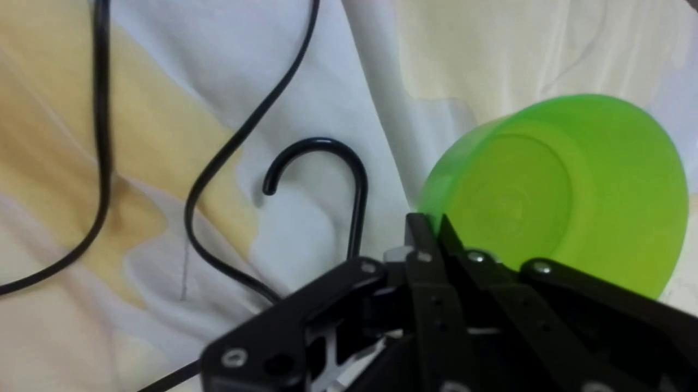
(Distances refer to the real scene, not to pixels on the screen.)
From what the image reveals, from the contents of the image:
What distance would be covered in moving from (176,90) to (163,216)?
59mm

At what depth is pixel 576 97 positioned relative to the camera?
0.500 feet

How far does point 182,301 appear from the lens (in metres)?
0.201

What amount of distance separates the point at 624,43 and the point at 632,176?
21.6cm

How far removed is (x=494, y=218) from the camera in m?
0.211

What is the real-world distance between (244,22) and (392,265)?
13.2 cm

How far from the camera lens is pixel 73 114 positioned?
0.514ft

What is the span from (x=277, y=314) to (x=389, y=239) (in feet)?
0.498

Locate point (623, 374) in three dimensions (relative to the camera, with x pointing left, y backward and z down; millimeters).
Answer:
(-50, -73, 32)

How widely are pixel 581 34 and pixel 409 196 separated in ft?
0.626

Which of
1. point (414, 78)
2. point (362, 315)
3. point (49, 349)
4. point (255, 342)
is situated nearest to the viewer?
point (255, 342)

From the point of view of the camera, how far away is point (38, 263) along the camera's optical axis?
6.82 inches

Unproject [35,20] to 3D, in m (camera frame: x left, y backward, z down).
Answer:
(0.117, -0.148, -0.066)

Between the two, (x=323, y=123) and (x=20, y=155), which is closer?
(x=20, y=155)

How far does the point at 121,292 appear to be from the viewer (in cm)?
18.9

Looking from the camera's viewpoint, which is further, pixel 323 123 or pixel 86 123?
pixel 323 123

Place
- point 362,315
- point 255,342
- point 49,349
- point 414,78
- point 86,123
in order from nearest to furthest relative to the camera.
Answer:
point 255,342, point 362,315, point 86,123, point 49,349, point 414,78

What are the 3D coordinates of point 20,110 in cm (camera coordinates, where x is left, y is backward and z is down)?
(12.8, -15.5, -3.4)

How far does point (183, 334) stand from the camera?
20.4 cm

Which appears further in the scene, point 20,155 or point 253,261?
point 253,261

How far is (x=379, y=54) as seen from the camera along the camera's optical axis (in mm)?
225

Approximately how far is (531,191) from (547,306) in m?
0.125

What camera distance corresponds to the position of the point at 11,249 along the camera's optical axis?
168 millimetres
